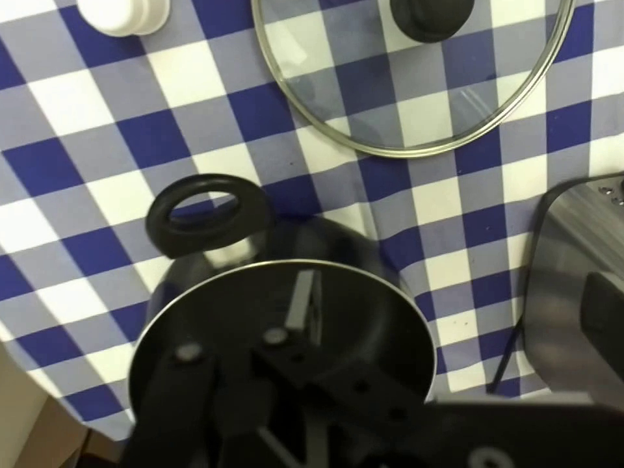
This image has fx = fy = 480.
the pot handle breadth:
6 cm
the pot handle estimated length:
9 cm
